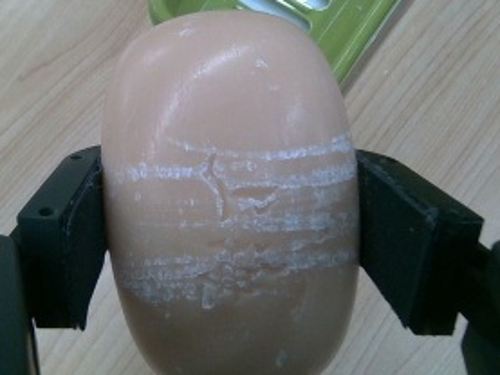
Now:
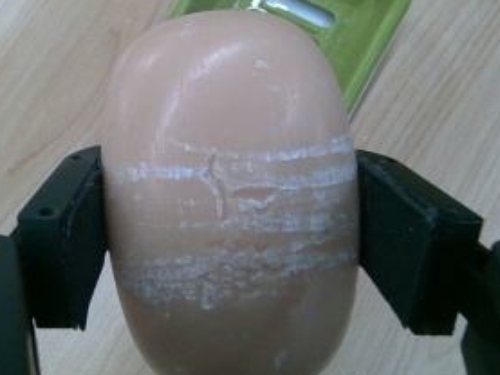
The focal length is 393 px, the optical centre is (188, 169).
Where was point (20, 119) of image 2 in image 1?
[36, 27]
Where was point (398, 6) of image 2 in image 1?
out of view
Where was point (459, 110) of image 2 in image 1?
[485, 52]
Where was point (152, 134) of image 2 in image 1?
moved
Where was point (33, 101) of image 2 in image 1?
[50, 10]
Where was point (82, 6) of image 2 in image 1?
out of view
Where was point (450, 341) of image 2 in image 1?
hidden
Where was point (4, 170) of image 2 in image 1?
[15, 76]
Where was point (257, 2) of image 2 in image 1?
out of view
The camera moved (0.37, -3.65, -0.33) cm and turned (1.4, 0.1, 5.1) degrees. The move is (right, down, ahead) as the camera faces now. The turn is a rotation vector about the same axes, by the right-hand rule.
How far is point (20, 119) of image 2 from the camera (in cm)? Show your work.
In image 1: (36, 27)
Lens distortion: small
Without the rotation = (36, 27) rotated by (-1.4, -0.1, -5.1) degrees = (25, 52)
Parallax in y = 52 - 119 = -67 px
Pixels from centre = 52 - 169 = -117 px
Depth = (focal length * move down - pixels from centre * move ahead) / parallax = (393 * (-3.65) - (-117) * (-0.33)) / (-67) = (-1434.45 - 38.61) / (-67) = -1473.06 / (-67) = 22.0 cm
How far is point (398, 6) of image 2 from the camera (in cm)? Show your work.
In image 1: out of view, so can't triangulate
Estimated depth ≈ 17.2 cm
